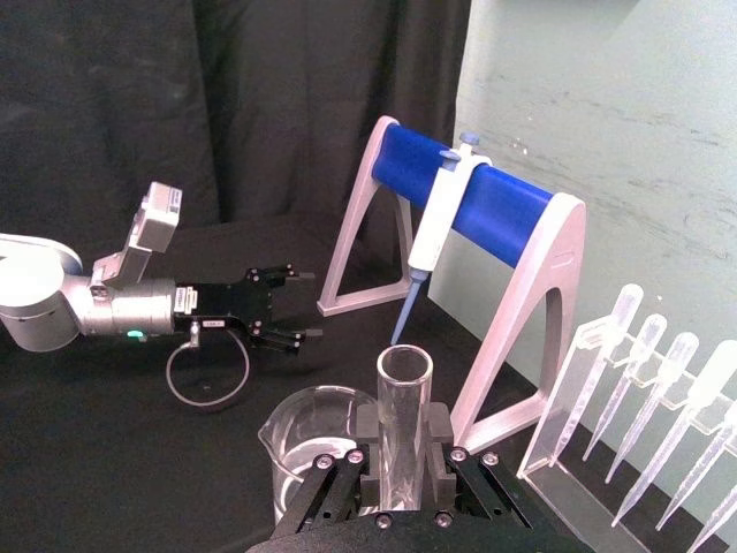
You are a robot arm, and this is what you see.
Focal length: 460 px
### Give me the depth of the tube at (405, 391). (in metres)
Approximately 0.135 metres.

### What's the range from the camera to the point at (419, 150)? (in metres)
Its depth is about 0.502 metres.

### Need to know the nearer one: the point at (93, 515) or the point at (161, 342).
I'd say the point at (93, 515).

